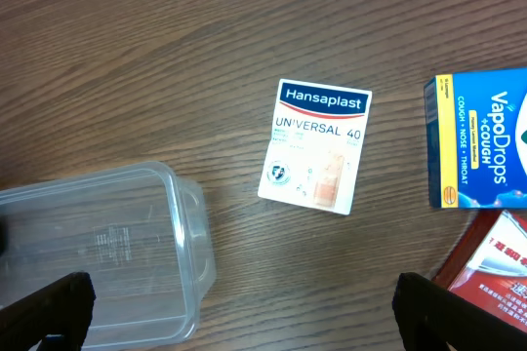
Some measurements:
the 3d offset from hand to the blue box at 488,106 in hand frame
No need to be exact. -> 0.20 meters to the right, then 0.02 meters up, then 0.18 meters forward.
left shift needed to align gripper with the red packet? -> No.
How far apart sideways are the gripper tips and the container at 110,223, and in what direction? No need to be exact. -> 0.14 meters to the left.
Would the hand remain short of the red packet following a 0.05 meters forward move along its axis? -> Yes.
